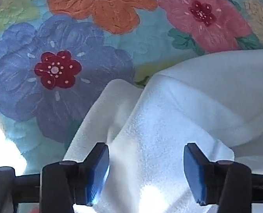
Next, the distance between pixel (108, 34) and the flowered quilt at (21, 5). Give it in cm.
11.5 centimetres
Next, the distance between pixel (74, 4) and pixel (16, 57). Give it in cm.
11.3 centimetres
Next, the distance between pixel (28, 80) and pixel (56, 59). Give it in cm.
4.0 centimetres
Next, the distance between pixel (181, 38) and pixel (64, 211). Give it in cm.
33.7 centimetres
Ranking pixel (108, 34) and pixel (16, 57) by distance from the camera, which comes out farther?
Pixel (108, 34)
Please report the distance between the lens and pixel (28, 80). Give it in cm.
27.7 centimetres
